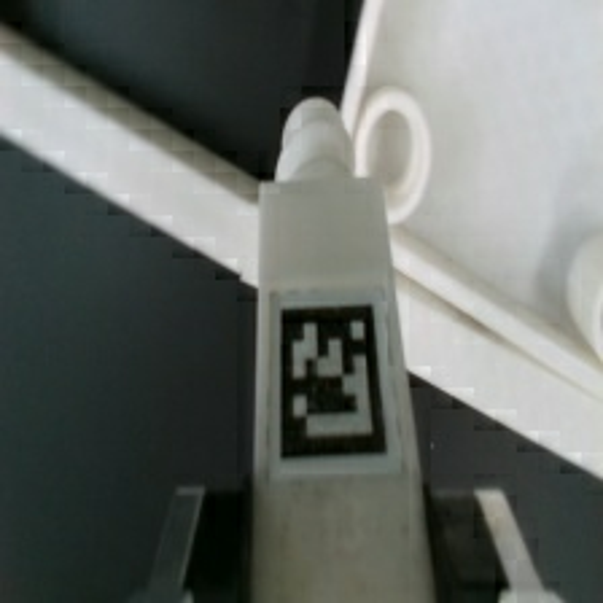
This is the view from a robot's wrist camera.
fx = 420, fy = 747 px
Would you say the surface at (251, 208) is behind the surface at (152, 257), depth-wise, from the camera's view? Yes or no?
no
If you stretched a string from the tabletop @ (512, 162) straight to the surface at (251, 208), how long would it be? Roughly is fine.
128 millimeters
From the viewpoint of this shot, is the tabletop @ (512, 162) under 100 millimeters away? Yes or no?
no
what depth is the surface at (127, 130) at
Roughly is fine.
198 millimeters
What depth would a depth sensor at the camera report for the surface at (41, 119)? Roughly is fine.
199 millimeters
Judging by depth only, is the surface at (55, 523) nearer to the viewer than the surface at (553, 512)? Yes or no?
no
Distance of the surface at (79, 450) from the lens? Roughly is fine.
268 millimeters
